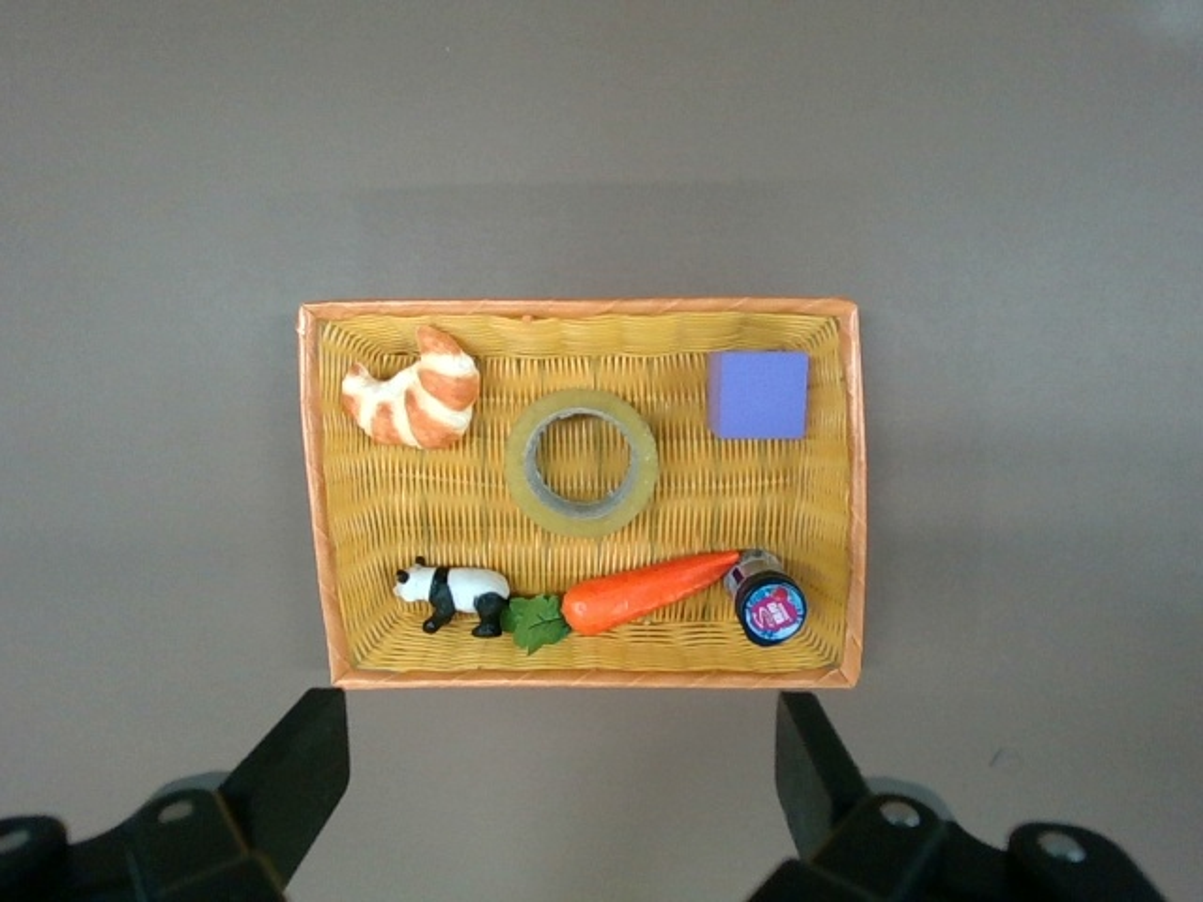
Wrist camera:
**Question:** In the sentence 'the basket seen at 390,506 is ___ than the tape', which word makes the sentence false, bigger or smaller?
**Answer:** smaller

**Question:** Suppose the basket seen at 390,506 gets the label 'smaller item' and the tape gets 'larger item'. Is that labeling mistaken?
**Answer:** yes

